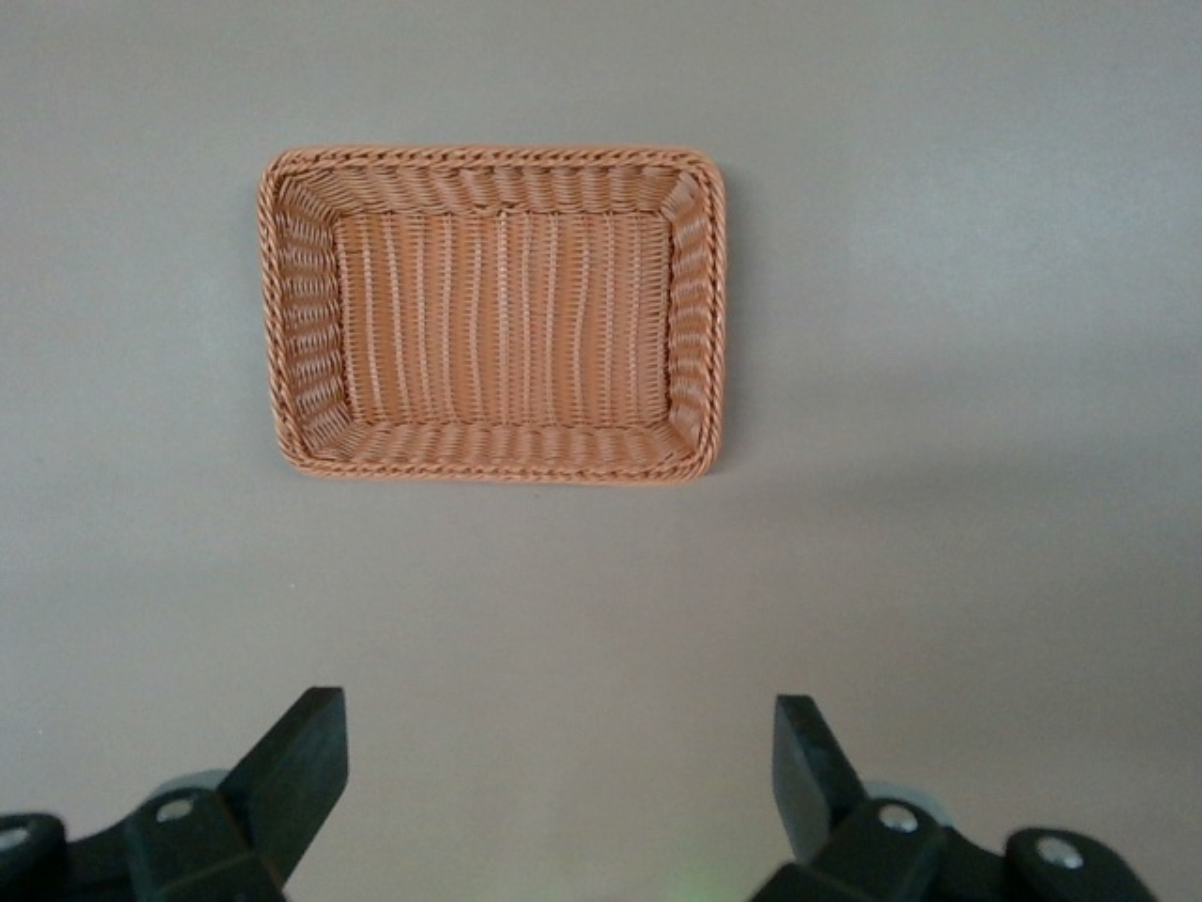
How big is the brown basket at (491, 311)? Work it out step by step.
Physical span ≈ 34.4 cm
Opposite edges: (265, 314), (722, 314)
Apparent span = 722 - 265 = 457 px
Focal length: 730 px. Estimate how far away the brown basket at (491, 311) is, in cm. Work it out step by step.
Distance from the camera = focal length · physical span / apparent span = 730 · 34.4 / 457 = 54.9 cm
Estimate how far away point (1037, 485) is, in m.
0.605
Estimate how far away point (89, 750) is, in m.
0.679
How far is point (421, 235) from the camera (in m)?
0.590
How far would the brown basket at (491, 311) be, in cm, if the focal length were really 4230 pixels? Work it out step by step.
Distance from the camera = focal length · physical span / apparent span = 4230 · 34.4 / 457 = 318.4 cm
